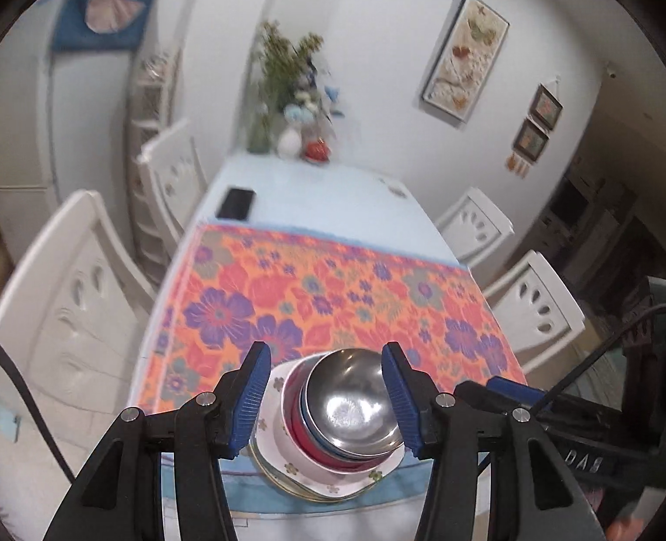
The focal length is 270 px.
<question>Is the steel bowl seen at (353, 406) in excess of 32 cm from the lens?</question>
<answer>nope</answer>
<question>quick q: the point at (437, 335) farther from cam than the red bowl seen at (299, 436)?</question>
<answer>yep</answer>
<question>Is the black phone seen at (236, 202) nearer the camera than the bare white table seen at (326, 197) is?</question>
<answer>yep</answer>
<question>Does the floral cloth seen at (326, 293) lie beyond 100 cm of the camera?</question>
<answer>nope</answer>
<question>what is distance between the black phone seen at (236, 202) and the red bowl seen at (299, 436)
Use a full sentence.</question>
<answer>The straight-line distance between the black phone seen at (236, 202) and the red bowl seen at (299, 436) is 58.4 cm.</answer>
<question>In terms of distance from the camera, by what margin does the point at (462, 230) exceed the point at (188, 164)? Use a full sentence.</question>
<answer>The point at (462, 230) is farther from the camera than the point at (188, 164) by 42.6 cm.</answer>
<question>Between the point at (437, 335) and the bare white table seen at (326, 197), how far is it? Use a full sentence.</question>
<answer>The direct distance between the bare white table seen at (326, 197) and the point at (437, 335) works out to 54.2 cm.</answer>
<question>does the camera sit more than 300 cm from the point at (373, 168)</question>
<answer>nope</answer>
